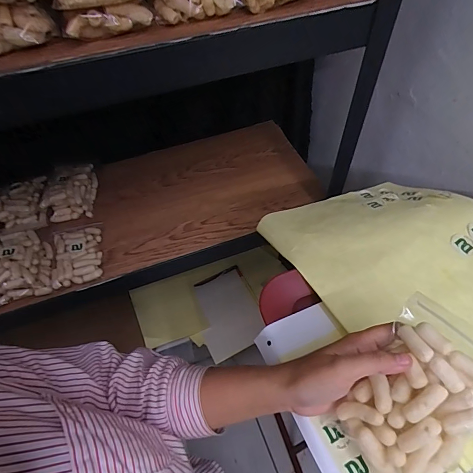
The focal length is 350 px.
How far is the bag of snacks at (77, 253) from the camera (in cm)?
61.6
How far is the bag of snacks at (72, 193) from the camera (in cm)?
68.5
